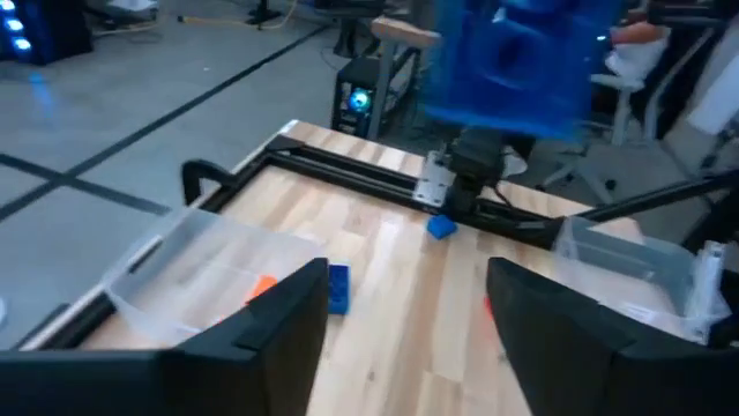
<question>Estimate the true distance between the surface at (461, 257) and the surface at (233, 164).</question>
<answer>1.82 metres.</answer>
<question>Please determine how far apart the surface at (68, 148) and the surface at (351, 74) are.</question>
<answer>1.61 metres.</answer>
<question>If you measured straight from the surface at (127, 56) to the surface at (706, 130) with a ruler, what would you get?</question>
<answer>4.87 metres.</answer>
<question>Work out how far the surface at (389, 235) is from the camera's viewpoint.</question>
<answer>0.62 metres.</answer>
<question>Does the surface at (233, 164) or the surface at (461, 257) sit farther from the camera?</question>
<answer>The surface at (233, 164).</answer>
<question>Which is nearer to us in this shot, the surface at (351, 74) or the surface at (127, 56)?</question>
<answer>The surface at (351, 74).</answer>
